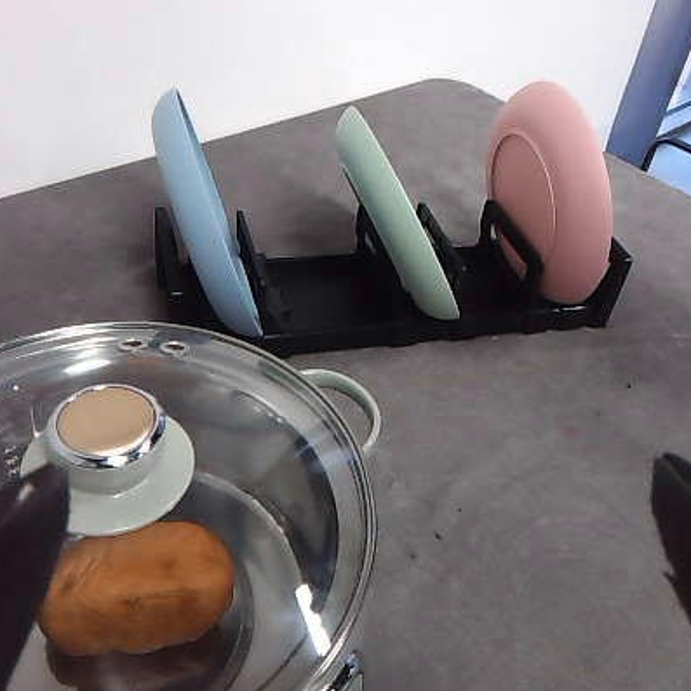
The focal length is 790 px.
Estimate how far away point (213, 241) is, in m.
0.551
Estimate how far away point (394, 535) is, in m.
0.533
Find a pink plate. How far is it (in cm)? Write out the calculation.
Position in the image: (549, 178)
Endpoints: (508, 101), (602, 276)
Size in pixels = √((602 − 508)² + (276 − 101)²) = 199 px
Real size ≈ 17.4 cm
Depth = focal length × real size / size in pixels = 790 × 17.4 / 199 = 69.1 cm
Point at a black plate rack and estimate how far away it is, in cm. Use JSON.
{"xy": [343, 300], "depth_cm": 72.5}
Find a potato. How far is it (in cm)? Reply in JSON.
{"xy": [143, 590], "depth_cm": 37.3}
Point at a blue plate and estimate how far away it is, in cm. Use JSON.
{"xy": [188, 181], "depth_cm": 54.0}
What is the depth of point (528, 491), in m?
0.579
